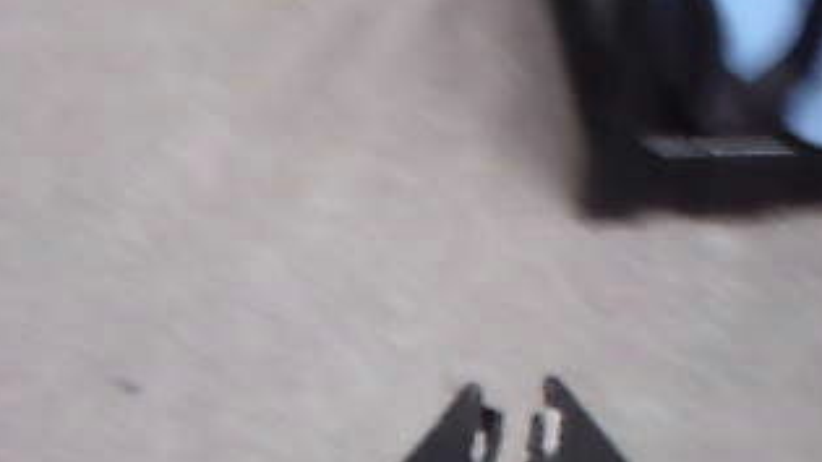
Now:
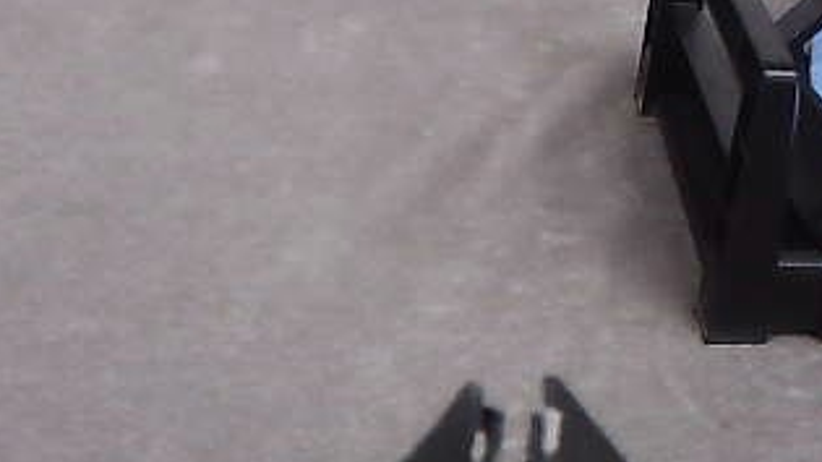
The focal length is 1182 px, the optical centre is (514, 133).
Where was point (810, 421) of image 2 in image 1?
[681, 303]
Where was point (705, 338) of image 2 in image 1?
[588, 226]
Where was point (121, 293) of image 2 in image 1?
[7, 197]
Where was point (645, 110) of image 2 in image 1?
out of view
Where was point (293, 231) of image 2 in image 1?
[180, 122]
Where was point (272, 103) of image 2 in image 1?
out of view
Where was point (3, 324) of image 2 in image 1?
out of view
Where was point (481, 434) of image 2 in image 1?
on the gripper
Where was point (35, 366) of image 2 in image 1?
out of view
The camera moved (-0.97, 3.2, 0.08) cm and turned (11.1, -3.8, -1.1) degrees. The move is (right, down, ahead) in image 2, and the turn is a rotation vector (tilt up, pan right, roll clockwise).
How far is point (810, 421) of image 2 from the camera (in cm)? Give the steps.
Match in image 1: (681, 303)
Lens distortion: small
Corrected for the turn = (681, 303) rotated by (-11.1, 3.8, 1.1) degrees = (767, 554)
Shift in y = 554 - 421 = 133 px
Pixels from centre = 554 - 133 = 421 px
Depth = (focal length * move down - pixels from centre * move ahead) / shift = (1182 * 3.2 - 421 * 0.08) / 133 = (3782.4 - 33.68) / 133 = 3748.72 / 133 = 28.2 cm
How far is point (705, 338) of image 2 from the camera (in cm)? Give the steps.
Match in image 1: (588, 226)
Lens distortion: small
Corrected for the turn = (588, 226) rotated by (-11.1, 3.8, 1.1) degrees = (667, 467)
Shift in y = 467 - 338 = 129 px
Pixels from centre = 467 - 133 = 334 px
Depth = (focal length * move down - pixels from centre * move ahead) / shift = (1182 * 3.2 - 334 * 0.08) / 129 = (3782.4 - 26.72) / 129 = 3755.68 / 129 = 29.1 cm
